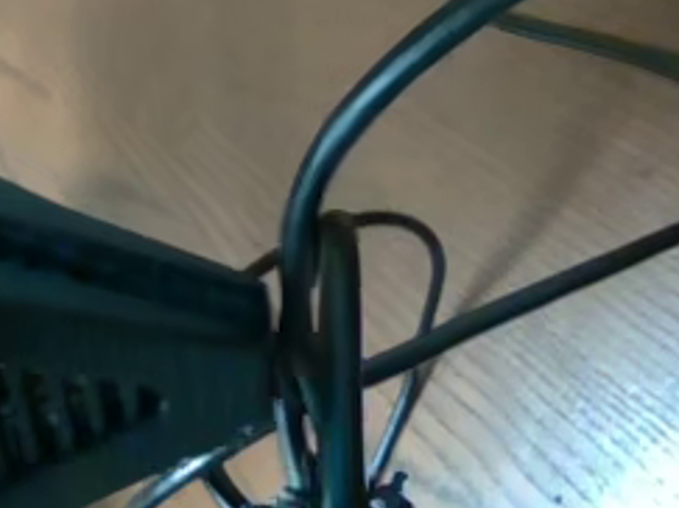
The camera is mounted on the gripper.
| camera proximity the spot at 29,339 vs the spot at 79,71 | The spot at 29,339 |
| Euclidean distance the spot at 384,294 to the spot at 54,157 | 272 mm |
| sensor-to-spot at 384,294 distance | 340 mm |
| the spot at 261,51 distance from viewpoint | 391 mm |
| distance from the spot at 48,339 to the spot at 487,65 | 223 mm |
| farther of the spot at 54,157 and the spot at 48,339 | The spot at 54,157 |
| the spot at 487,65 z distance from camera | 306 mm |
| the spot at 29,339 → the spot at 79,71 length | 421 mm |
